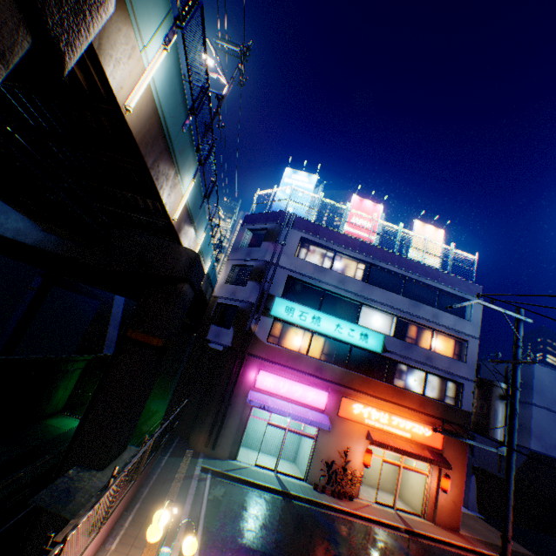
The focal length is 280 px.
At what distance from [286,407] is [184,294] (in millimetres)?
8999

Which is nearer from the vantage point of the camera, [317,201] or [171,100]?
[171,100]

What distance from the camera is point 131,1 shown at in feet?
16.1

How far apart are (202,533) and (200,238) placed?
12.6 meters

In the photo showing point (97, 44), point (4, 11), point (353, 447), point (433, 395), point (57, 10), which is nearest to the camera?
point (4, 11)

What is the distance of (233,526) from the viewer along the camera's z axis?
10.1m

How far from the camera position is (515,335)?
9.44 metres

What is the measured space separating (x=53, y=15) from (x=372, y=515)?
2051cm

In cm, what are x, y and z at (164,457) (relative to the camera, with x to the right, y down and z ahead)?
(-539, 847, 1322)

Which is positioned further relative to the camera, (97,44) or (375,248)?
(375,248)

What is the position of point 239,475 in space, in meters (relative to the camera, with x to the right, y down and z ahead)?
(-1.95, 9.91, 14.02)

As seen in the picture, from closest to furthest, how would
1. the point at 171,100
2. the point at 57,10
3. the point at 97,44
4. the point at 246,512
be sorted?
the point at 57,10 → the point at 97,44 → the point at 171,100 → the point at 246,512

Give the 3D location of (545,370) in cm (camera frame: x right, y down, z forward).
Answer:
(1987, 689, 2076)

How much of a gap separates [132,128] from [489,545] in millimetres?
26031

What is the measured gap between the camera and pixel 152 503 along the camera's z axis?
9529mm

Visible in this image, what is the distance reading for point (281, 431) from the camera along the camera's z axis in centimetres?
1934

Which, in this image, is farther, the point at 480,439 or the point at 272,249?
the point at 480,439

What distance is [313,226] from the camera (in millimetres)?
19982

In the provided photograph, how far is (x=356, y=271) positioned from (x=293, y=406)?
1015cm

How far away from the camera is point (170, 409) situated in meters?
17.7

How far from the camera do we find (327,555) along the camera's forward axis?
10297mm

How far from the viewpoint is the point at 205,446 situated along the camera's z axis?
49.6 feet

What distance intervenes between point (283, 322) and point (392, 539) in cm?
1193
